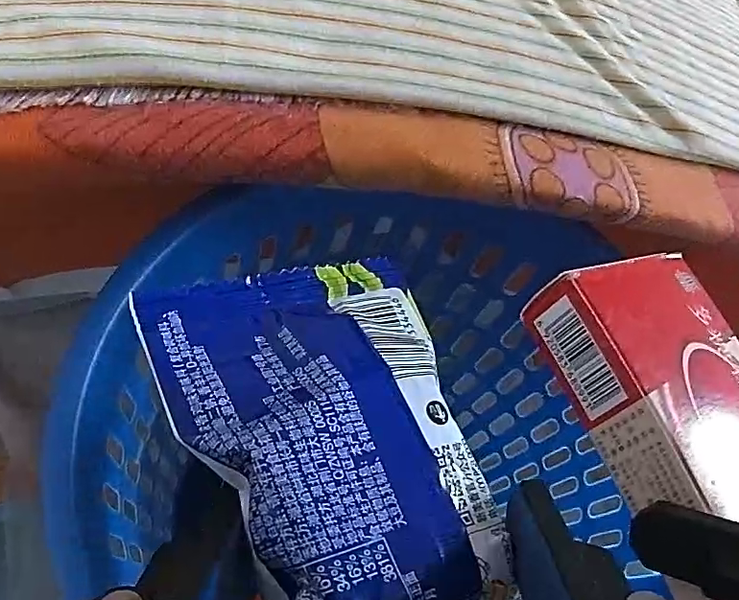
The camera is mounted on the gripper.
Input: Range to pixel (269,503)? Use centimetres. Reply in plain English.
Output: I'd estimate 9.3 centimetres.
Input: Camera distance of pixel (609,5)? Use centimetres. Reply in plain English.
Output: Approximately 22.7 centimetres.
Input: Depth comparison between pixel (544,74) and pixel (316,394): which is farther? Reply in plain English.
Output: Pixel (544,74) is farther.
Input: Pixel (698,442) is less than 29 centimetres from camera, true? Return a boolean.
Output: True
